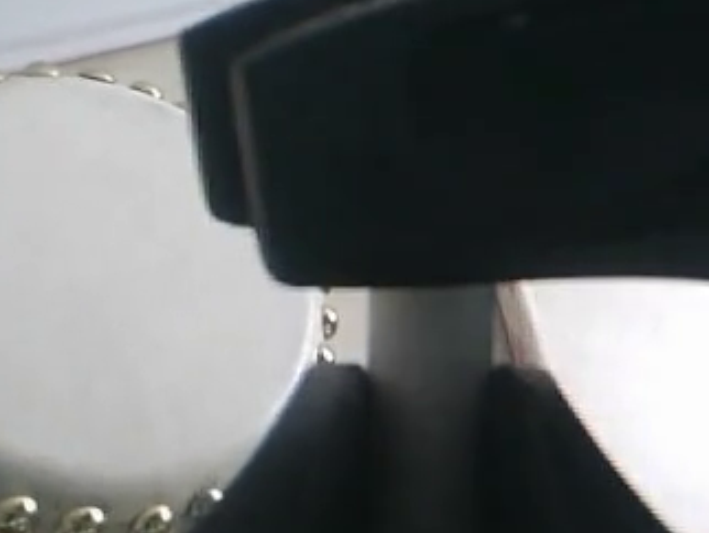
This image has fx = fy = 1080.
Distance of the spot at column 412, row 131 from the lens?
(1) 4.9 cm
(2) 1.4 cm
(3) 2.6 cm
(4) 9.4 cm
4
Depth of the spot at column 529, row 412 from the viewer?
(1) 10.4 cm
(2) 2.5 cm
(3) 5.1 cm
1
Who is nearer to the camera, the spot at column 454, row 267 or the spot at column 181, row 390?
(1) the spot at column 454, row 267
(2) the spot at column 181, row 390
1
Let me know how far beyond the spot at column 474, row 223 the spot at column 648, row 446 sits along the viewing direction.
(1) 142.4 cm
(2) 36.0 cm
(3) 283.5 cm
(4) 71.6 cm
2
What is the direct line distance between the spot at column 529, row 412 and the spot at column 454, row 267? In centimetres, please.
1.7 cm
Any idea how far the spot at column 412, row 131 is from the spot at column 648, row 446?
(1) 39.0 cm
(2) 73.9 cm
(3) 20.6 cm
1
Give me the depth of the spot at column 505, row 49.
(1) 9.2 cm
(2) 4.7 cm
1
